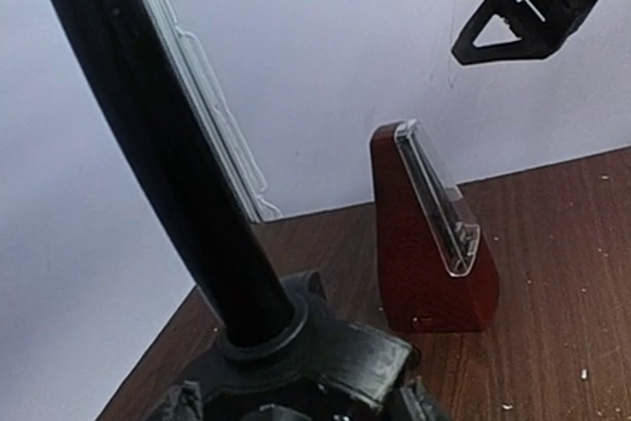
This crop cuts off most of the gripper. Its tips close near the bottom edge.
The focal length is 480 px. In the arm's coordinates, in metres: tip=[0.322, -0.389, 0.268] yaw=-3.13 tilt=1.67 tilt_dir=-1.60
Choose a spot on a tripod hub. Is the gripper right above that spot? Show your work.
Tripod hub: pixel (308, 356)
Spot straight below the gripper: (297, 409)
Offset right in the image ≈ 0.003 m
Offset up in the image ≈ 0.016 m
Image right, in the arm's axes = (cos(yaw), sin(yaw)) = (cos(-3.13), sin(-3.13)) = (-1.000, -0.012)
Image up, in the arm's axes = (-sin(yaw), cos(yaw)) = (0.012, -1.000)
Move = offset right · image right + offset up · image up = 0.003 · (-1.000, -0.012) + 0.016 · (0.012, -1.000) = (-0.003, -0.016) m
Goal = tip + move = (0.322, -0.389) + (-0.003, -0.016) = (0.319, -0.405) m
Distance to move = √((-0.003)² + (-0.016)²) = 0.016 m
Lined up (within 0.02 m)? 0.016 < 0.02, so yes
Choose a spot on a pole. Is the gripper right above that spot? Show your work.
Pole: pixel (131, 82)
Spot straight below the gripper: (297, 409)
Offset right in the image ≈ -0.005 m
Offset up in the image ≈ 0.020 m
Image right, in the arm's axes = (cos(yaw), sin(yaw)) = (cos(-3.13), sin(-3.13)) = (-1.000, -0.012)
Image up, in the arm's axes = (-sin(yaw), cos(yaw)) = (0.012, -1.000)
Move = offset right · image right + offset up · image up = -0.005 · (-1.000, -0.012) + 0.020 · (0.012, -1.000) = (0.005, -0.020) m
Goal = tip + move = (0.322, -0.389) + (0.005, -0.020) = (0.327, -0.409) m
Distance to move = √(0.005² + (-0.020)²) = 0.021 m
Lined up (within 0.02 m)? 0.021 ≥ 0.02, so no
